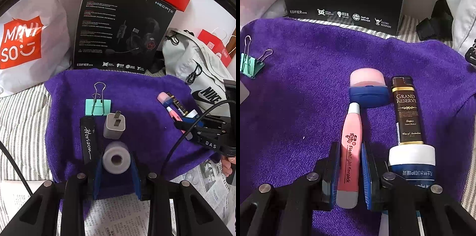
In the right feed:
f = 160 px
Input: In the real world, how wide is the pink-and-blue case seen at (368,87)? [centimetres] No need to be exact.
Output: Approximately 4 cm.
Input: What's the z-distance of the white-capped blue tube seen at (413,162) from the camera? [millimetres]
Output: Approximately 89 mm.
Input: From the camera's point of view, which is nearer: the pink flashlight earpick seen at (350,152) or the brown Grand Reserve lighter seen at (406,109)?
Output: The pink flashlight earpick.
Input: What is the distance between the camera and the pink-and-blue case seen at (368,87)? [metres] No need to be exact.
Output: Approximately 0.14 m.
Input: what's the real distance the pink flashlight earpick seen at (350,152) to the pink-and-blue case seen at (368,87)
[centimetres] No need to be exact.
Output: Approximately 6 cm.
